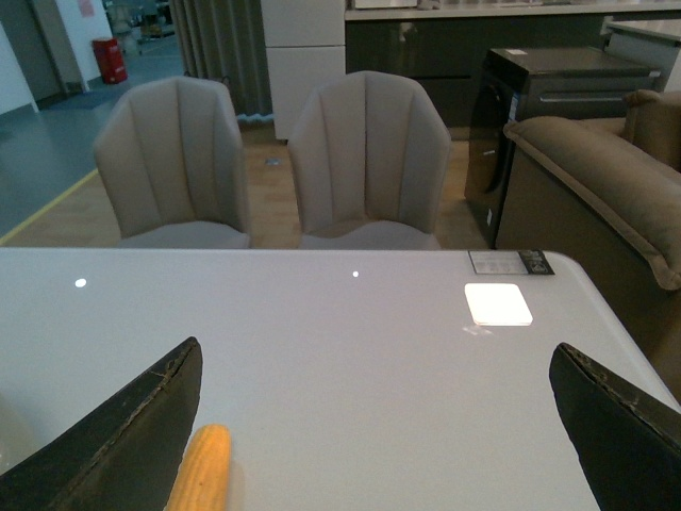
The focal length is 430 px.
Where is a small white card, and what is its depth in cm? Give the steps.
Position in the image: (495, 303)
Endpoints: (468, 304), (526, 304)
Span in the image = 526 − 468 = 58 px
True span ≈ 9.3 cm
Depth = focal length × true span / span in the image = 430 × 9.3 / 58 = 68.9 cm
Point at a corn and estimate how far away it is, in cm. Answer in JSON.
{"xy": [199, 489], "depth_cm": 38.0}
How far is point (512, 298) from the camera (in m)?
0.700
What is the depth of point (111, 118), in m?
1.121
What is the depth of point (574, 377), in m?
0.091
